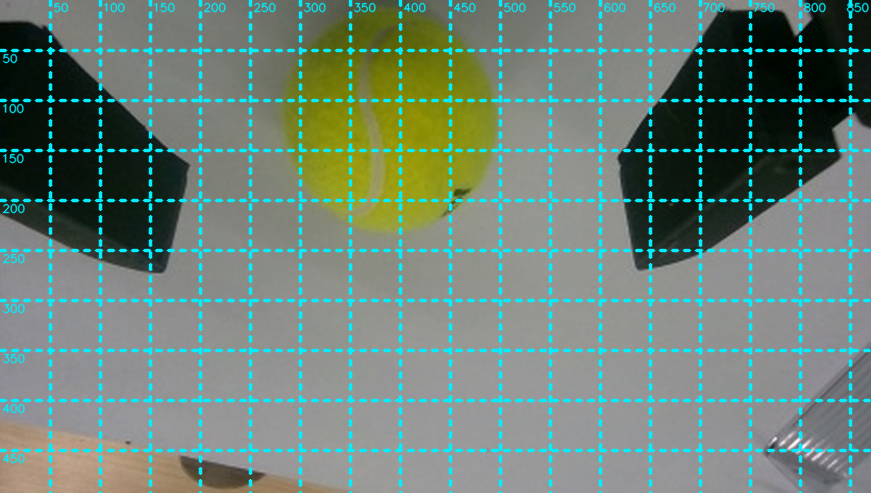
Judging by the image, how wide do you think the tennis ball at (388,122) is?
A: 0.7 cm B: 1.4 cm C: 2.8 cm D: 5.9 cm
D

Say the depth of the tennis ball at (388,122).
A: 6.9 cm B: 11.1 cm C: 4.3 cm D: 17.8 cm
B

